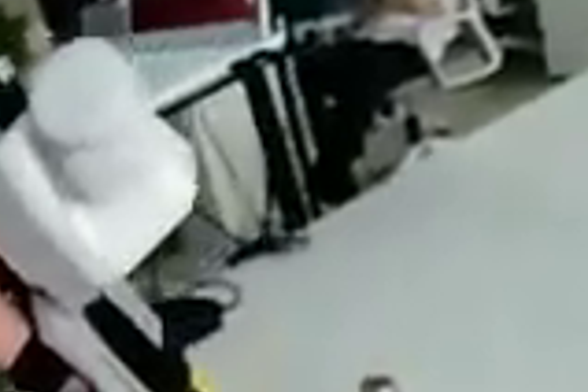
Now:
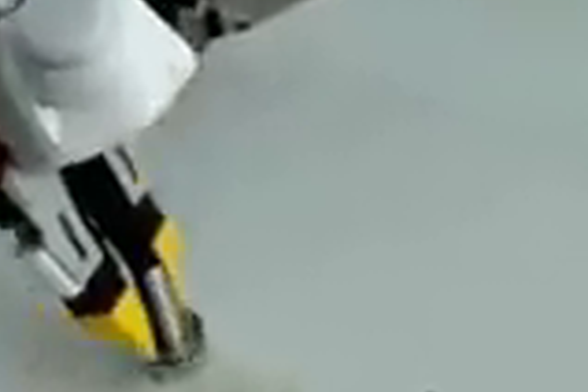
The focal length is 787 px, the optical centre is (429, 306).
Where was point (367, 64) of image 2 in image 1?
[580, 177]
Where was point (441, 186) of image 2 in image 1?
out of view
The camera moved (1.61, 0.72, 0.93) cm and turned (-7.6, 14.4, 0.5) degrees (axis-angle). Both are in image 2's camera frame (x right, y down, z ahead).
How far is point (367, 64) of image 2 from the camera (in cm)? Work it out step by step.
Match in image 1: (580, 177)
Lens distortion: too large to triangulate
Estimated depth: about 73.1 cm
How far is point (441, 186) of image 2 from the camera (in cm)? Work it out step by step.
Match in image 1: out of view, so can't triangulate
Estimated depth: about 53.9 cm
